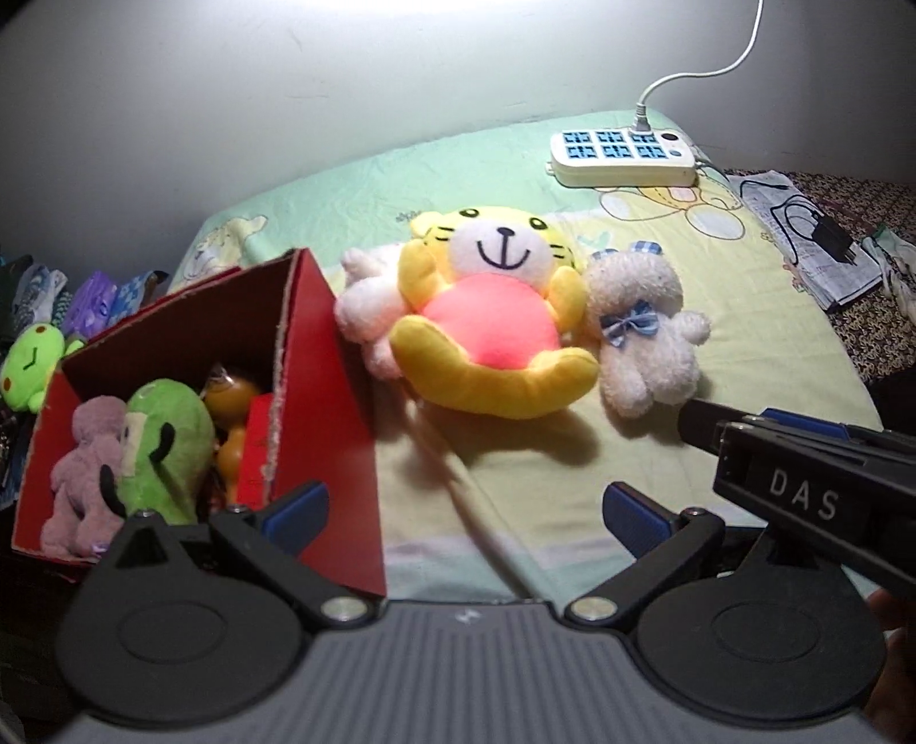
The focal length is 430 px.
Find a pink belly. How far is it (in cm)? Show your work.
Pixel: (493, 321)
Opposite edges: (455, 283), (536, 354)
Size in the image = √((536 - 455)² + (354 - 283)²) = 108 px
True size ≈ 7.2 cm
Distance = focal length · true size / size in the image = 430 · 7.2 / 108 = 28.7 cm
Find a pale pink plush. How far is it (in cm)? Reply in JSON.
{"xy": [367, 304], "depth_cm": 26.4}
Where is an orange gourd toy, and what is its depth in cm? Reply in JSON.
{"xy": [232, 395], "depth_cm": 28.9}
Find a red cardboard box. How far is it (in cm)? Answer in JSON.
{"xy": [321, 412], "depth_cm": 22.4}
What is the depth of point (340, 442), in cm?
24.2
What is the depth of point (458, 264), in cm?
28.3
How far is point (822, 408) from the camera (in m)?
0.253
